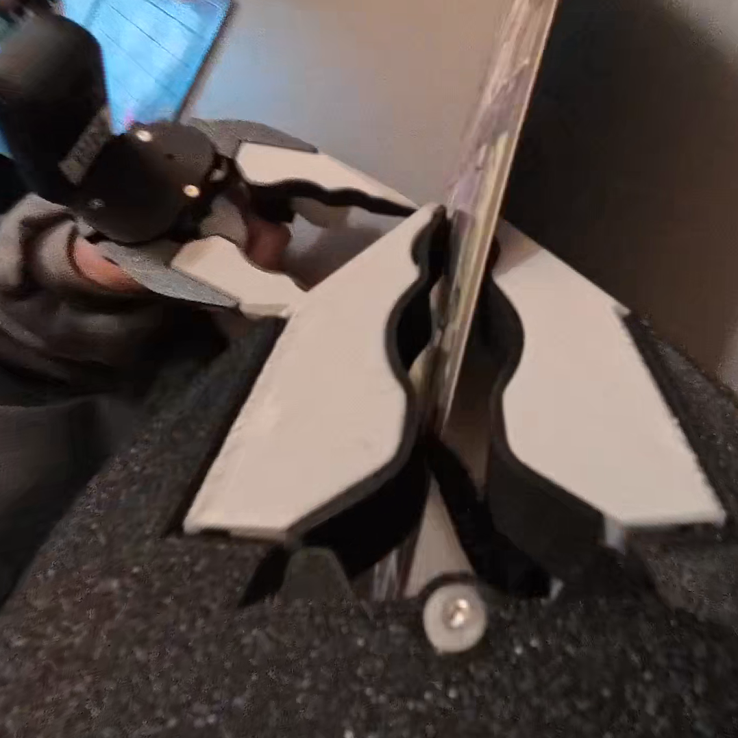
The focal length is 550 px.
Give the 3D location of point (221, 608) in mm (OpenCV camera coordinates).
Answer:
(-13, 22, 65)

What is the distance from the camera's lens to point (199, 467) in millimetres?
78

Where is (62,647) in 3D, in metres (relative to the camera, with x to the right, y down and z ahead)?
(-0.028, 0.025, 0.065)

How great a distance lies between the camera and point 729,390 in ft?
0.661

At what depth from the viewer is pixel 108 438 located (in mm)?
514

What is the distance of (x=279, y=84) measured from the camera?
1.383 ft

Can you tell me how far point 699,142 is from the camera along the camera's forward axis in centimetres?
20.6

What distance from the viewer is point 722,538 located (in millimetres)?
61

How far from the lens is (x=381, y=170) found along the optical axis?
0.340 m

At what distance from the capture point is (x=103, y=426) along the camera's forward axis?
0.516 metres

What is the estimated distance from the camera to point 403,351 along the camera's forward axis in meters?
0.101

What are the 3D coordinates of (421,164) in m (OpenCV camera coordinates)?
(0.033, -0.128, 0.317)
